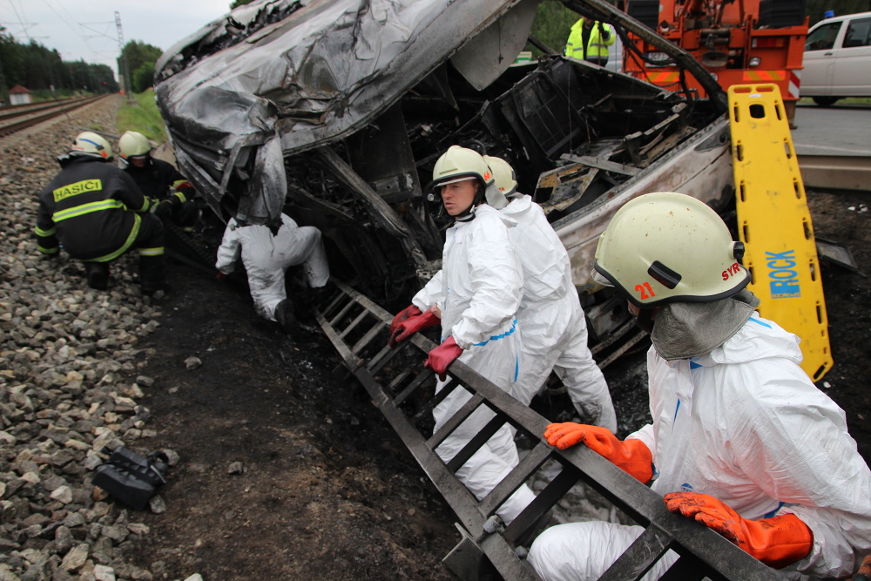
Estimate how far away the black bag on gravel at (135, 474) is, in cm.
219.1
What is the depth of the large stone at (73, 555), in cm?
184.3
